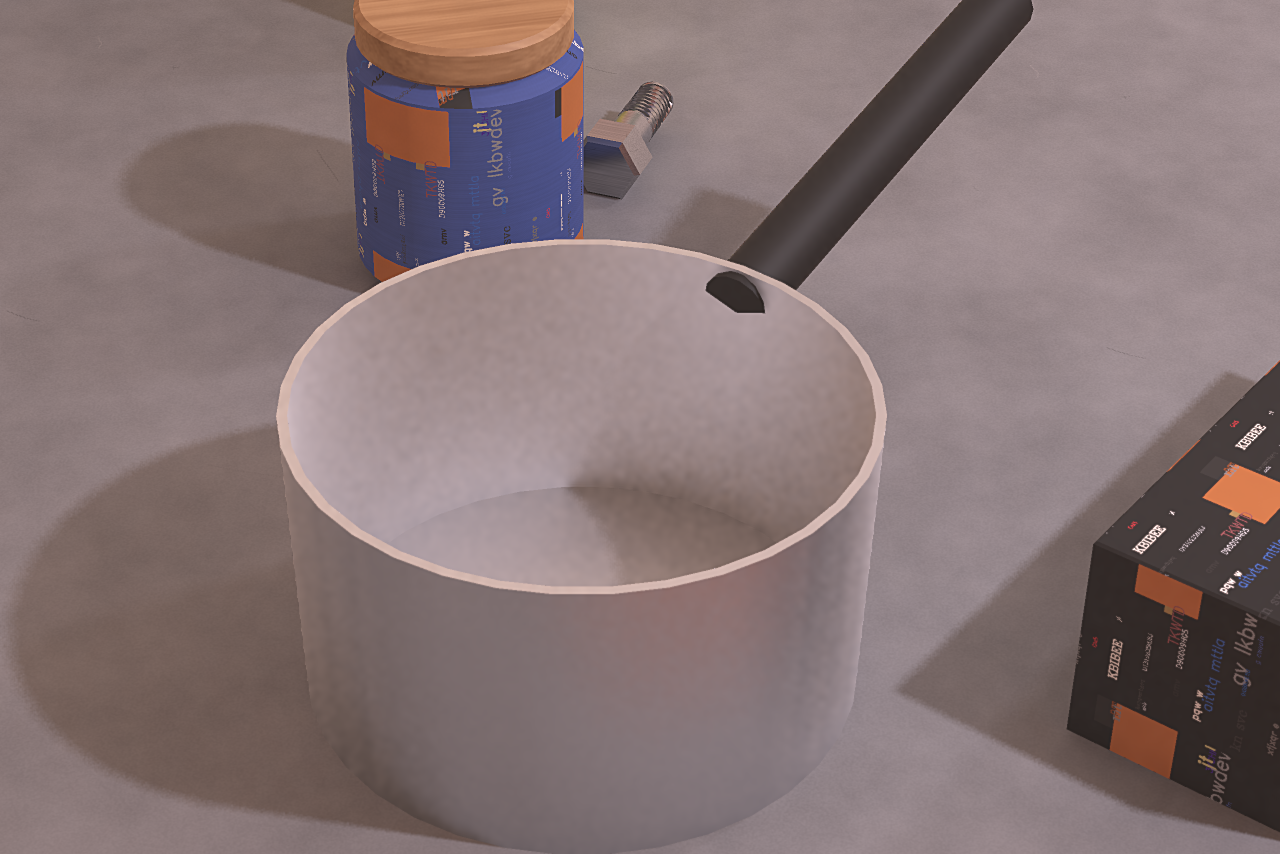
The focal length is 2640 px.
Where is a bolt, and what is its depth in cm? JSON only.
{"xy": [624, 142], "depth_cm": 99.5}
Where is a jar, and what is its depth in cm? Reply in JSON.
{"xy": [464, 127], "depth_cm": 89.6}
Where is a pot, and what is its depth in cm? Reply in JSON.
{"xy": [603, 482], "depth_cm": 85.4}
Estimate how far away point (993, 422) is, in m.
0.894
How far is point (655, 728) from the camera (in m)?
0.701
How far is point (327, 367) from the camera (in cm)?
77.0
